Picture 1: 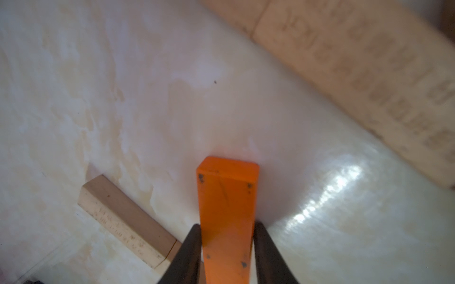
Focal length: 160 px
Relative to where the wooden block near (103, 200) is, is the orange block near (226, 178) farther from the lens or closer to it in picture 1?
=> closer
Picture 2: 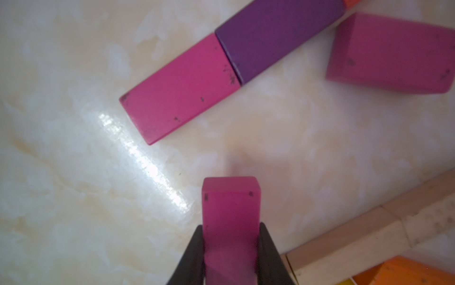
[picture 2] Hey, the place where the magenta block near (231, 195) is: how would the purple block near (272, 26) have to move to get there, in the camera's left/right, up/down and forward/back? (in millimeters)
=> 21 mm left, then 78 mm down, then 3 mm back
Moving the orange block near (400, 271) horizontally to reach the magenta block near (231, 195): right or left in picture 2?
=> left
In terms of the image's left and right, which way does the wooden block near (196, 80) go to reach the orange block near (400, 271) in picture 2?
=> right
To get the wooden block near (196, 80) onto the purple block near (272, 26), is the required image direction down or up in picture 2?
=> up
